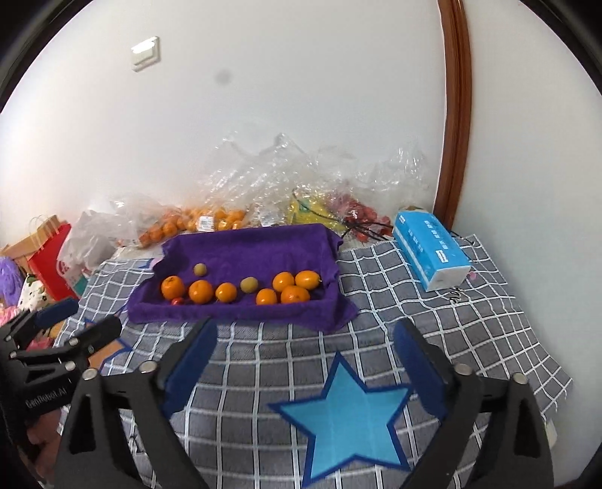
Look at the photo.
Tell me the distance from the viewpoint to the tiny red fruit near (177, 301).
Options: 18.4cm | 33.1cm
33.1cm
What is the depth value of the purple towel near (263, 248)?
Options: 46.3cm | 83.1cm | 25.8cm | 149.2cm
46.3cm
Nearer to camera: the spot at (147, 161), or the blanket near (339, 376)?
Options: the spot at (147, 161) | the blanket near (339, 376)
the blanket near (339, 376)
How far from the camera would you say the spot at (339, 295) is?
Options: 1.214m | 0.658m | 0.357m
0.357m
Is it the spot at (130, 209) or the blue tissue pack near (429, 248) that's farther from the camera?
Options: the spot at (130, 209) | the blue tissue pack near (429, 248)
the spot at (130, 209)
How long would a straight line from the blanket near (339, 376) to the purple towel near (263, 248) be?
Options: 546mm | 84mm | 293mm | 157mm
293mm
